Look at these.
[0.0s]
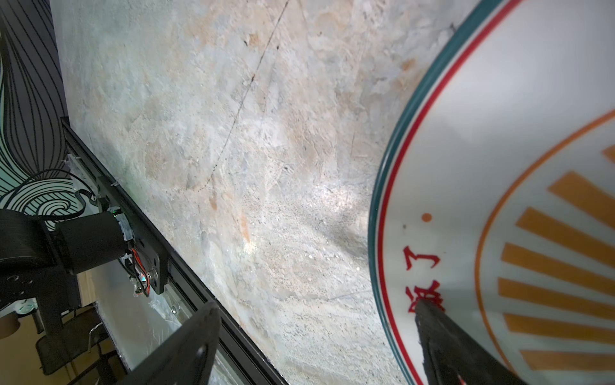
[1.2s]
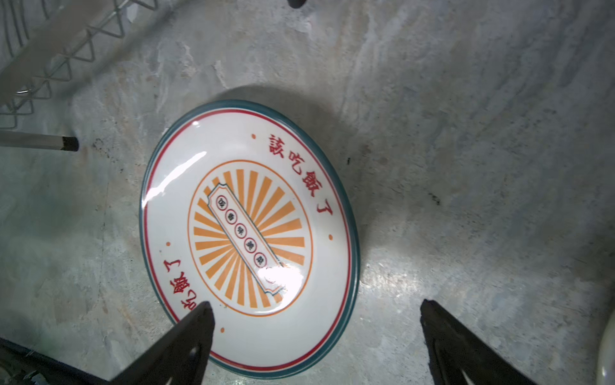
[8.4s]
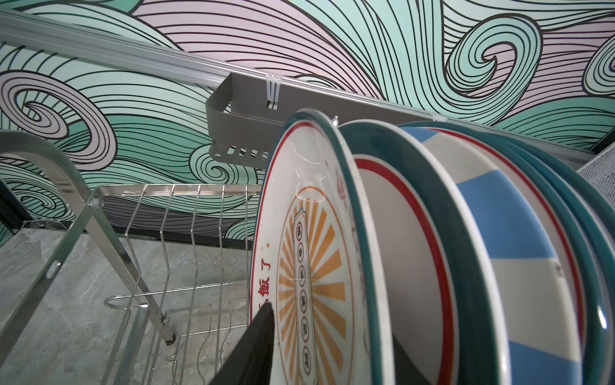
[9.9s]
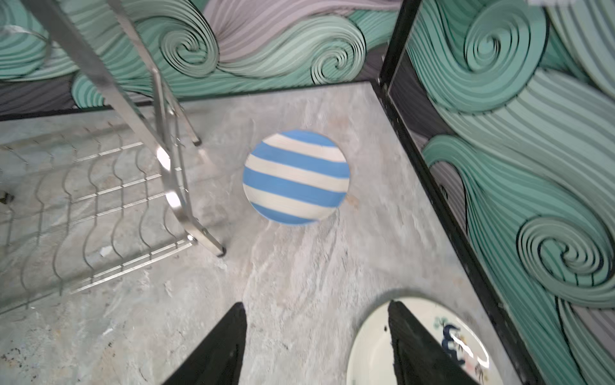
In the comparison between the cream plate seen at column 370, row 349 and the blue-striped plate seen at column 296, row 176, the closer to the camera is the cream plate.
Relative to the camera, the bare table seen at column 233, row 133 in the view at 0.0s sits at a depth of 6 in.
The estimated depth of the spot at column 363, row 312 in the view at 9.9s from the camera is 12 in.
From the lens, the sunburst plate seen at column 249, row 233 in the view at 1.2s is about 7 in away.
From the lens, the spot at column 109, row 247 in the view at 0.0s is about 11 in away.
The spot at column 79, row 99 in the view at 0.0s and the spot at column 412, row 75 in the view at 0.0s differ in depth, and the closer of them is the spot at column 412, row 75 in the view at 0.0s.
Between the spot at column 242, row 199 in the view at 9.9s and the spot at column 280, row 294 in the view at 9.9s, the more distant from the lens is the spot at column 242, row 199 in the view at 9.9s.
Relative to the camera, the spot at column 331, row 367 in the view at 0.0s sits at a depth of 6 in.
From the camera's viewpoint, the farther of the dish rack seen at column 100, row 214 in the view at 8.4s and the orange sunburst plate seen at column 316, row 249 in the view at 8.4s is the dish rack.
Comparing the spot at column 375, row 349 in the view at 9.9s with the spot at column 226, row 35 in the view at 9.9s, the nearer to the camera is the spot at column 375, row 349 in the view at 9.9s.
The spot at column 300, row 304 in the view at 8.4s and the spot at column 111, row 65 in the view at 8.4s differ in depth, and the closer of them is the spot at column 300, row 304 in the view at 8.4s.
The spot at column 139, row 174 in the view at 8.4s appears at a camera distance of 18 in.
